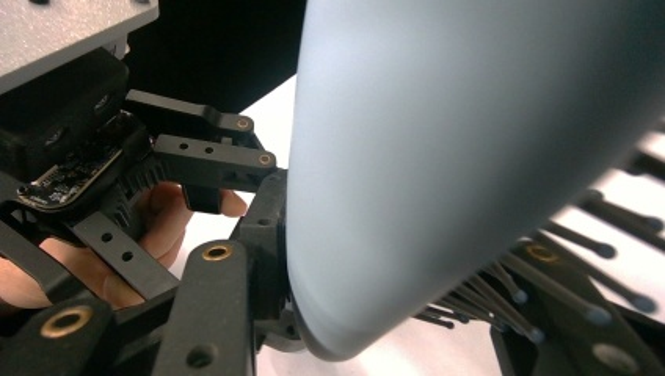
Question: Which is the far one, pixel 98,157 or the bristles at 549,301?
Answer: pixel 98,157

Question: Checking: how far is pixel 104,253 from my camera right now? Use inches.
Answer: 4.2in

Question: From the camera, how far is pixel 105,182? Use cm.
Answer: 11.8cm

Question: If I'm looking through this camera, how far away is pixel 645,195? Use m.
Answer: 0.184m

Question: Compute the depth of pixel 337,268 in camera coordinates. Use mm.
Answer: 64mm

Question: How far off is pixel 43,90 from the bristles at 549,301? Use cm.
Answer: 13.6cm

